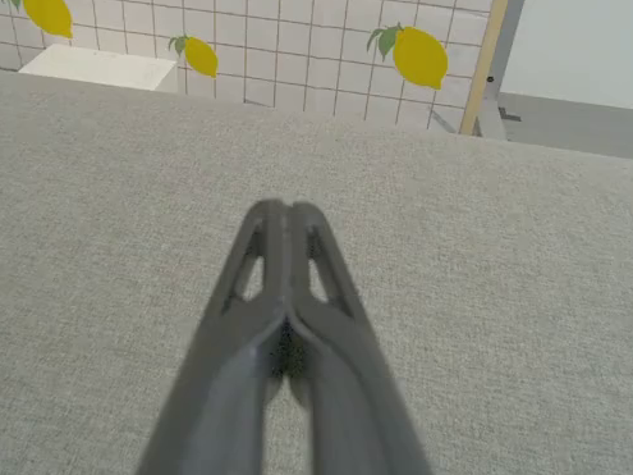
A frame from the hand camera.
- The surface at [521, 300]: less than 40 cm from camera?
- Yes
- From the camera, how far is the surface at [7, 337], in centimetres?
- 26.5 cm
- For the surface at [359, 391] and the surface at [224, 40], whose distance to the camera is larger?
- The surface at [224, 40]
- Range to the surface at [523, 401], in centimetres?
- 27.0 cm
